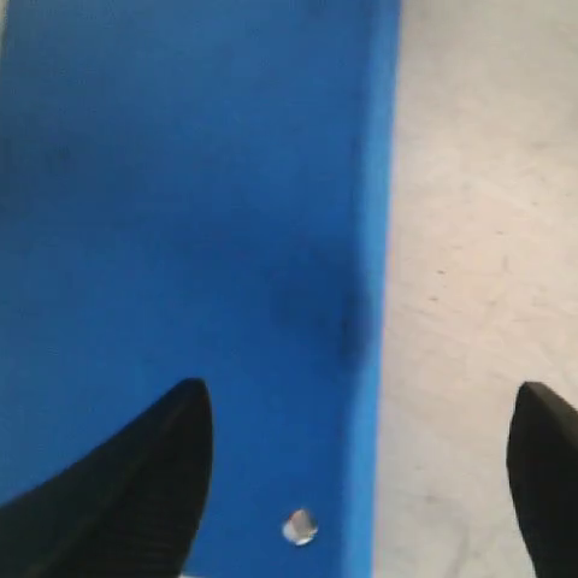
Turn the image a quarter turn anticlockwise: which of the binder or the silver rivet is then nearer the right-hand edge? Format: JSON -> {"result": "the silver rivet"}
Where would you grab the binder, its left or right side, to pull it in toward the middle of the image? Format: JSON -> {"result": "right"}
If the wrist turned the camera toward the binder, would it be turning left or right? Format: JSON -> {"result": "left"}
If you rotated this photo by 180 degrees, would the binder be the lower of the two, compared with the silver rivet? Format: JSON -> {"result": "yes"}
